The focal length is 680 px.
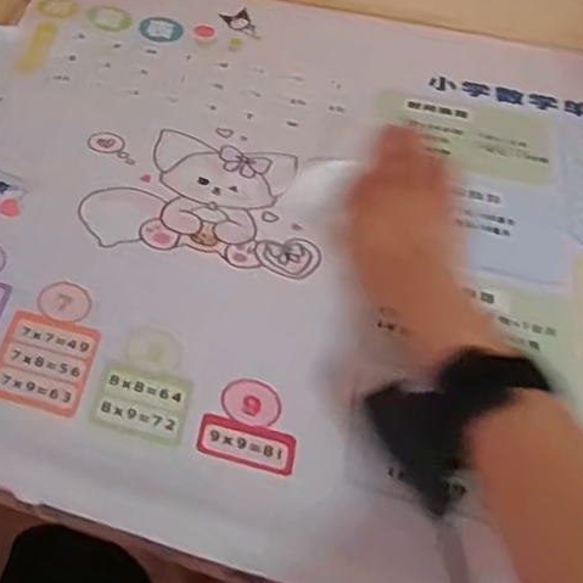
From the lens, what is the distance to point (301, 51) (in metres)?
0.633

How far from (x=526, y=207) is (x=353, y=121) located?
0.151 metres

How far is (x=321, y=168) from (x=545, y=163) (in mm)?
186

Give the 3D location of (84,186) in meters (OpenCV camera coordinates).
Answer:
(-0.168, -0.084, 0.533)

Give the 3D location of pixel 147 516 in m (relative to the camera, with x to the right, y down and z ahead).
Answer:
(-0.091, 0.131, 0.450)

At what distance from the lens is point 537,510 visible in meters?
0.376

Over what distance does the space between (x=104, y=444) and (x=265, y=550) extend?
4.51 inches

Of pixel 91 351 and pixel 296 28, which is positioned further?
pixel 296 28

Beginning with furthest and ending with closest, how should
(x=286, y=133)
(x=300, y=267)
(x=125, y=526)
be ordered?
(x=286, y=133)
(x=300, y=267)
(x=125, y=526)

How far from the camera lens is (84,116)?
56.3 centimetres

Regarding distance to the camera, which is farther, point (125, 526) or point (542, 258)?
point (542, 258)

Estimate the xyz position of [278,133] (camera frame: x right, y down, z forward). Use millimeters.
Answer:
(-12, -138, 587)

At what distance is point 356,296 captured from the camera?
52.6 cm

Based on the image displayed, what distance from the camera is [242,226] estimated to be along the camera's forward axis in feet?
1.773

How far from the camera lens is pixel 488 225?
22.78 inches

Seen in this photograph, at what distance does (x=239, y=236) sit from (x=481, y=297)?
0.596 ft

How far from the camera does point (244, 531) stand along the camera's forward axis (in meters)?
0.460

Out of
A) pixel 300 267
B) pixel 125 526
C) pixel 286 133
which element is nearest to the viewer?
pixel 125 526

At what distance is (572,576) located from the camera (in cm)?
35.3

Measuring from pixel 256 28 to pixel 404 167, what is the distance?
207mm

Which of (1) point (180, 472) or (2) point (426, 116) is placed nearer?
(1) point (180, 472)

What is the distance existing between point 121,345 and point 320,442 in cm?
14.4

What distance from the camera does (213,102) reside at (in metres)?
0.592
